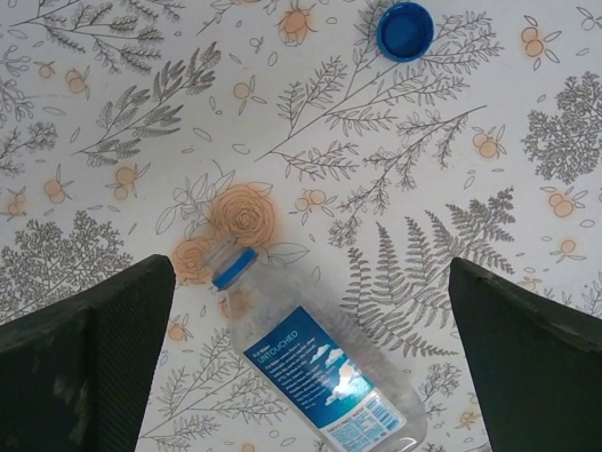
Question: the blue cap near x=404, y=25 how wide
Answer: Around 3.1 cm

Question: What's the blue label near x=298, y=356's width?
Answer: Around 3.9 cm

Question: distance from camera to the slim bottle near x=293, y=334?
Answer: Around 23.3 cm

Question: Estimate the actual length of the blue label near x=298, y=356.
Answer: Around 6.2 cm

